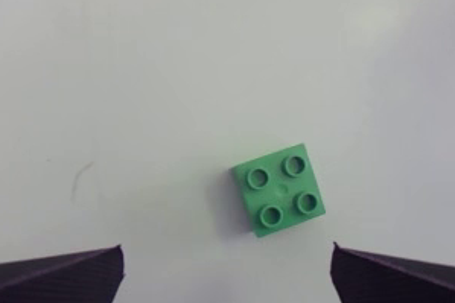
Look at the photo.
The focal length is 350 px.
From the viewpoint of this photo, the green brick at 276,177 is 14.0 cm away.
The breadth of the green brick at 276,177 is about 3.0 cm.
